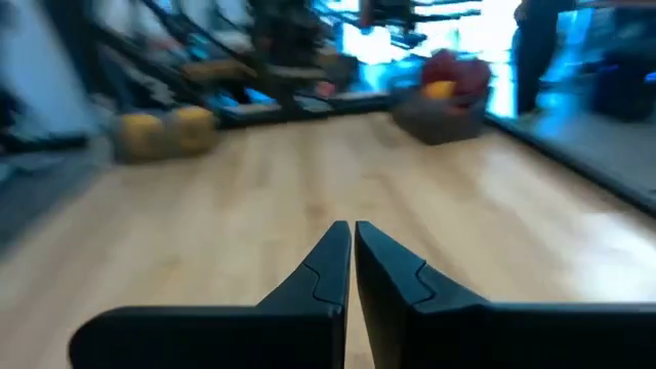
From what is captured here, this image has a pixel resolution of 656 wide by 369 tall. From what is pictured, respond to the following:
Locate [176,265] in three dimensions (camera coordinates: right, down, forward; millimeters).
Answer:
(-162, 89, 364)

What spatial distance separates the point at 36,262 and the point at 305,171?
363 millimetres

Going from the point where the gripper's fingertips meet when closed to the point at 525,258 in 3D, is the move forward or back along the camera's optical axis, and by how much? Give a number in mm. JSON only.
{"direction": "forward", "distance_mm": 220}

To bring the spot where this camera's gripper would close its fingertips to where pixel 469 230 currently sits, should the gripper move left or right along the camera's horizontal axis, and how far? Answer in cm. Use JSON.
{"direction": "right", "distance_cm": 15.4}

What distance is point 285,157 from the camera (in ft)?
1.986

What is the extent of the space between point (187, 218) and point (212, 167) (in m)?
0.163

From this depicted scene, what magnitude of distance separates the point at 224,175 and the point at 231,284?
26.4 cm

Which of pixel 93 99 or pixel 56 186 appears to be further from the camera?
pixel 93 99

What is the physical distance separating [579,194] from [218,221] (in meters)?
0.462

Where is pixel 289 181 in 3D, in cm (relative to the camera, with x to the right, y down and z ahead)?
(-5.4, -0.4, 51.7)

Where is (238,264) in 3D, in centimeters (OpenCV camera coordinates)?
(-9.3, 8.6, 35.8)

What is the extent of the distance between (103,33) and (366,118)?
1.819 ft

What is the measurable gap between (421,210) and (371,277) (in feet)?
1.164

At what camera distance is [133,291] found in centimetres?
33.4

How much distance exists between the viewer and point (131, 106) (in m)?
0.704

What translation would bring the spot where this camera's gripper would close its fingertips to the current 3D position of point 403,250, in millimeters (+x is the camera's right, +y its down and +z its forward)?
(9, -2, -26)

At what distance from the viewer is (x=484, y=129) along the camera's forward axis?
64.4 cm

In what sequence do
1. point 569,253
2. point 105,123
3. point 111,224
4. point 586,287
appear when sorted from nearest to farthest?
point 586,287 < point 569,253 < point 111,224 < point 105,123

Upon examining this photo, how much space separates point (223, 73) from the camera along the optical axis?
2.377ft

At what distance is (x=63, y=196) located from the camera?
538mm

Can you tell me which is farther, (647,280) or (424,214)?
(424,214)

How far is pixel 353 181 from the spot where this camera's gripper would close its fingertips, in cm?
39.3

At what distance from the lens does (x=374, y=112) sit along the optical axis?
80.0 cm

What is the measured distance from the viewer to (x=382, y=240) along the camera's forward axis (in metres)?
0.090

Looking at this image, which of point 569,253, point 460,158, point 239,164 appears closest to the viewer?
point 569,253

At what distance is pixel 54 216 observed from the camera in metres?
0.481

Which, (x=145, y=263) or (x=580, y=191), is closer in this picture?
(x=145, y=263)
